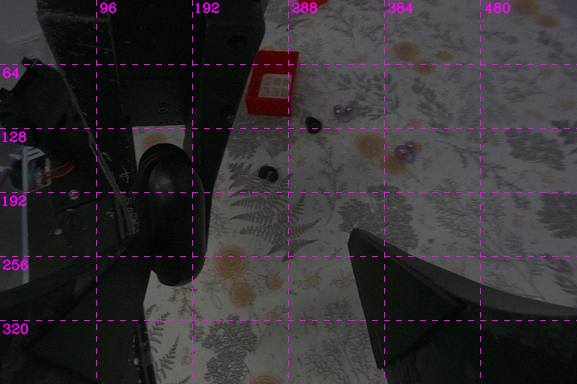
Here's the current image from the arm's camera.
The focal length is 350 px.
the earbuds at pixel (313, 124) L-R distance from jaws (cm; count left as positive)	-8
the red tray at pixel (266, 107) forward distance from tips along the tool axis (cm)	33
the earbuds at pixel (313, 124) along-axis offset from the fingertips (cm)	30
